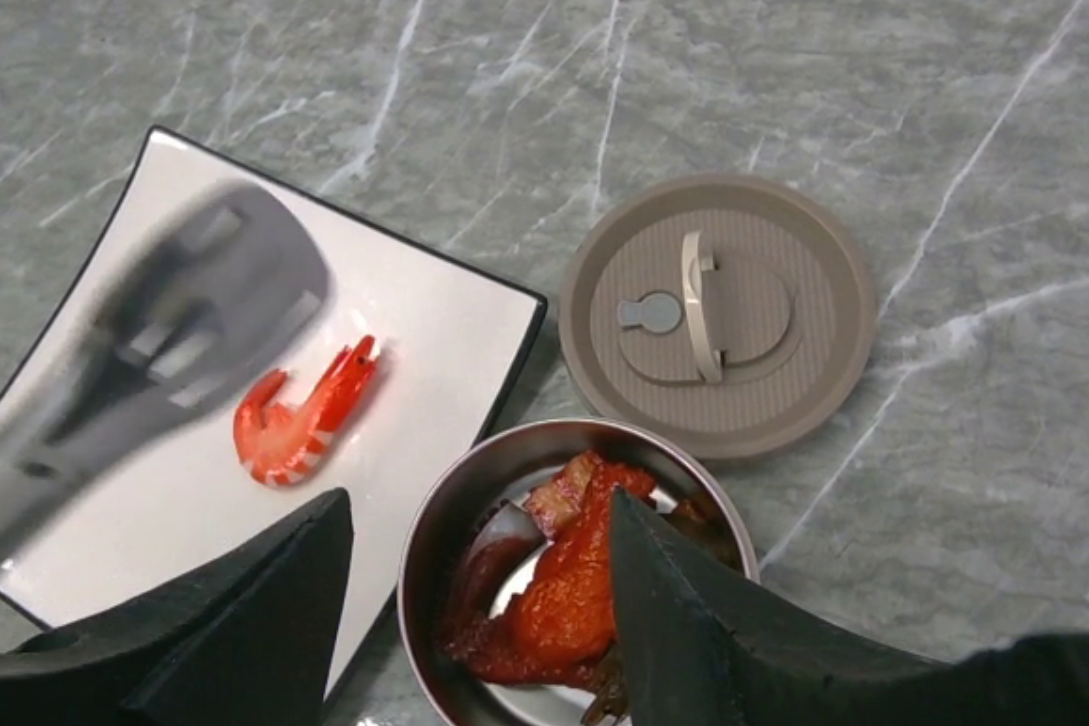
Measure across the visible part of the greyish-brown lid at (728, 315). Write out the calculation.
Actual span ≈ 11.2 cm
Edges: (580, 249), (858, 374)
Apparent span = √((858 - 580)² + (374 - 249)²) = 305 px
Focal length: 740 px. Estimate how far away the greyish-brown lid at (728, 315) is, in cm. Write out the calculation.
Depth = focal length · actual span / apparent span = 740 · 11.2 / 305 = 27.2 cm
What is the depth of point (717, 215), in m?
0.292
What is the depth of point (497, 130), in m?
0.337
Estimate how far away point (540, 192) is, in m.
0.324
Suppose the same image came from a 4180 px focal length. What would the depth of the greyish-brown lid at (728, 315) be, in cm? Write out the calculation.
Depth = focal length · actual span / apparent span = 4180 · 11.2 / 305 = 153.5 cm
